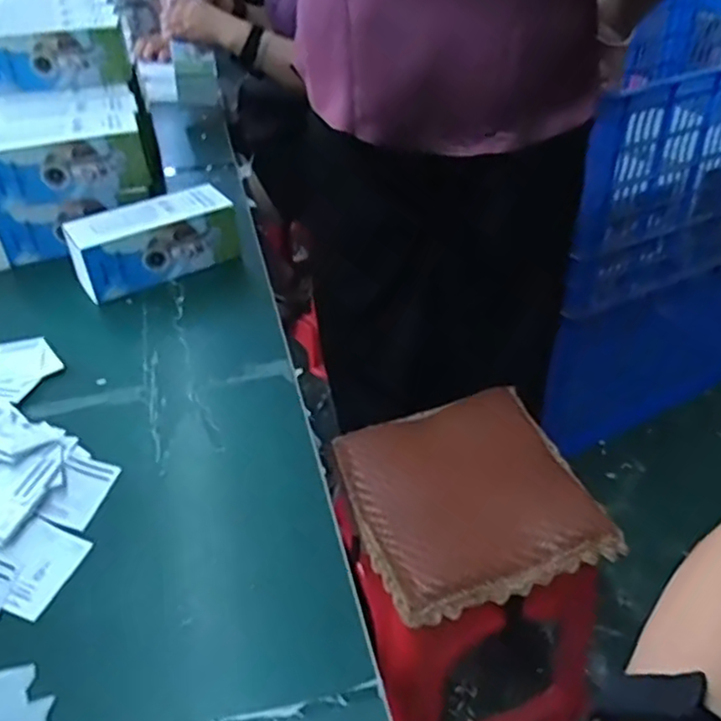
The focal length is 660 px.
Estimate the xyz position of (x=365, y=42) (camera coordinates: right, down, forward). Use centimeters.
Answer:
(0.6, -34.8, 72.6)

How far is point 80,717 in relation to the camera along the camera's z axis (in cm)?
39.7

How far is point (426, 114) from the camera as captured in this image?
75.7 centimetres

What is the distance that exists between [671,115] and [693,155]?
10.8cm

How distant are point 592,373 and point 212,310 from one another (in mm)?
1026

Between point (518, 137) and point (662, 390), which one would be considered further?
point (662, 390)

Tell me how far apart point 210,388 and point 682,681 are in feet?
1.561

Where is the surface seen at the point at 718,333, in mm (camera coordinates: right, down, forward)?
(865, -66, 1607)

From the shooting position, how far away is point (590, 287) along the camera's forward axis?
1.235 meters

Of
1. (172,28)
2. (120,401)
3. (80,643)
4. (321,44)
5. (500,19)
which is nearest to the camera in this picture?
(80,643)

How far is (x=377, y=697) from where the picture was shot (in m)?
0.401

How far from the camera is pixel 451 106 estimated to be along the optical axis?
2.449 feet

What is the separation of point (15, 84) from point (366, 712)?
891mm

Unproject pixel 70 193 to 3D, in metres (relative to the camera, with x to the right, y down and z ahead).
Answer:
(-0.351, -0.203, 0.805)

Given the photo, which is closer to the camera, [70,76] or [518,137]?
[518,137]

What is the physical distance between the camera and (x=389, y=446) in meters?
0.906

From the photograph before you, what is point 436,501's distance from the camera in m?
0.846

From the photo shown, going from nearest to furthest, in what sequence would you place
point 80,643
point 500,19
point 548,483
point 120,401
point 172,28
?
point 80,643
point 120,401
point 500,19
point 548,483
point 172,28

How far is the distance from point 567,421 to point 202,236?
3.385 feet

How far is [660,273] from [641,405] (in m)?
0.394

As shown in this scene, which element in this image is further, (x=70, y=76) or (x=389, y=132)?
(x=70, y=76)

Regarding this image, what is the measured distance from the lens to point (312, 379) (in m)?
1.722

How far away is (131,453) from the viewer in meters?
0.569
